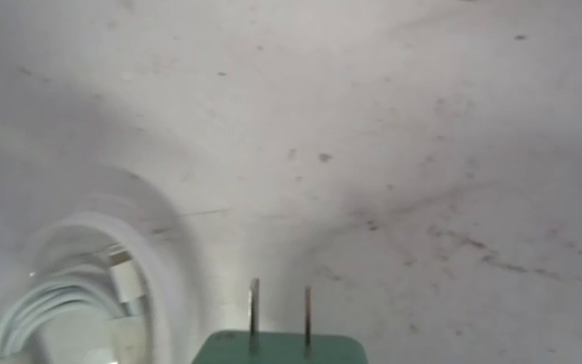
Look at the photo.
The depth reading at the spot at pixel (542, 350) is 4 in.
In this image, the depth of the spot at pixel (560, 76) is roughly 4 in.
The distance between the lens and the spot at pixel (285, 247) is 5 in.
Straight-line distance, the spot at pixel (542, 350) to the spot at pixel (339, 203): 3 in.
